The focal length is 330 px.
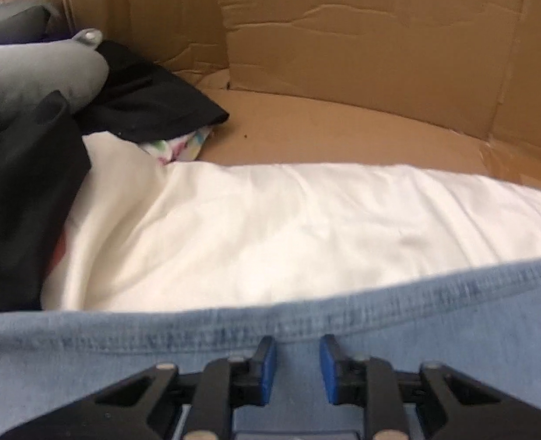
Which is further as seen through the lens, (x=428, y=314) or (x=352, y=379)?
(x=428, y=314)

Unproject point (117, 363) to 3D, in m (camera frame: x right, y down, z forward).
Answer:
(-0.073, 0.063, 0.126)

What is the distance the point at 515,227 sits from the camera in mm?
203

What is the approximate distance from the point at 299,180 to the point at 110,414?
0.693 feet

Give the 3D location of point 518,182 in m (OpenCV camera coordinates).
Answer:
(0.251, -0.048, 0.255)

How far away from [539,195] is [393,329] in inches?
9.05

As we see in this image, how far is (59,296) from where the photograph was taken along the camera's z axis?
17.3 centimetres

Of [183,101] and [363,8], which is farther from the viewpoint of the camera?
[183,101]

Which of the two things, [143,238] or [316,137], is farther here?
[316,137]

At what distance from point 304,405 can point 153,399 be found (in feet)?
0.255

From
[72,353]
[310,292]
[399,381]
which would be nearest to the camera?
[399,381]

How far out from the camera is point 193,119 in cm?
32.0

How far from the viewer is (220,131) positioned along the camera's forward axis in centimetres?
33.9

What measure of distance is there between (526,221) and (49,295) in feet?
1.198

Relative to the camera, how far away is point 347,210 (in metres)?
0.223

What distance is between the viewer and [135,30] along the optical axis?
343 mm

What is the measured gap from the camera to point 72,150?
0.201 m

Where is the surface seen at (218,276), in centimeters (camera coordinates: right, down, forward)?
(-3.3, 3.5, 19.8)

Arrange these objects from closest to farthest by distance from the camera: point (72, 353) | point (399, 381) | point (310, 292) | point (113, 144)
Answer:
point (399, 381)
point (72, 353)
point (310, 292)
point (113, 144)

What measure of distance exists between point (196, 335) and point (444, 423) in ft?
0.346

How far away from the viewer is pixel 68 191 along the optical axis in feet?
0.642

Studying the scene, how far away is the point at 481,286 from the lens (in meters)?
0.152

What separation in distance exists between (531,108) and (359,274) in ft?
0.936
